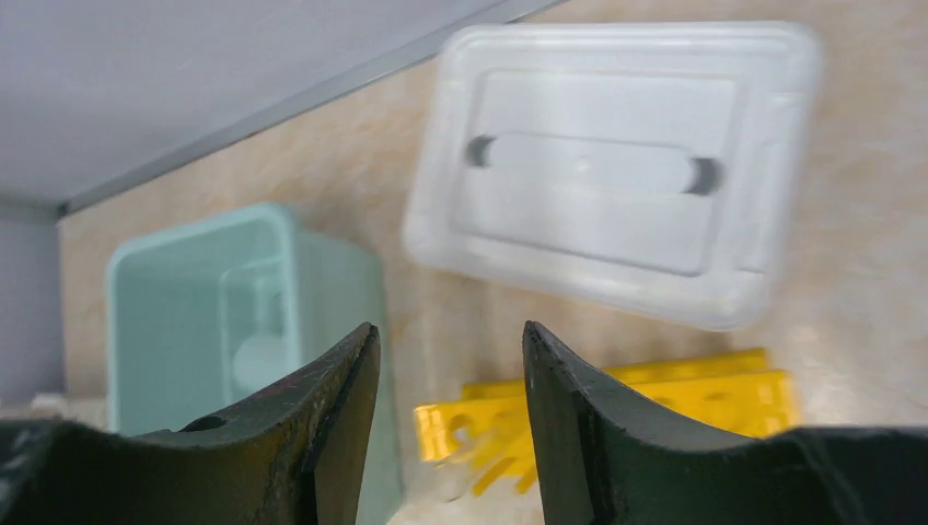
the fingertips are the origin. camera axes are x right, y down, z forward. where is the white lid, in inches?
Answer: (4.9, -5.0, 8.9)
